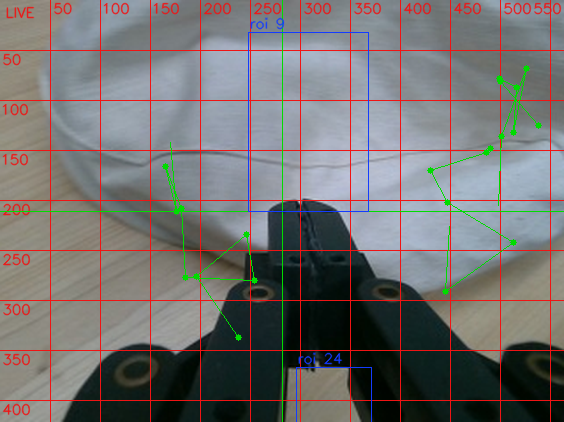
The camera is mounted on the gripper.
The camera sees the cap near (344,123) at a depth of 19.3 centimeters.
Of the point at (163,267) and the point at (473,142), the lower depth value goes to the point at (163,267).
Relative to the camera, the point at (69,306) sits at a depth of 14.5 centimeters.
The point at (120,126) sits 16.8 centimeters from the camera.
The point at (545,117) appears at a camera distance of 17.3 centimeters.
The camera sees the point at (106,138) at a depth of 16.5 centimeters.
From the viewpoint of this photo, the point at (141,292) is 15.3 centimeters away.
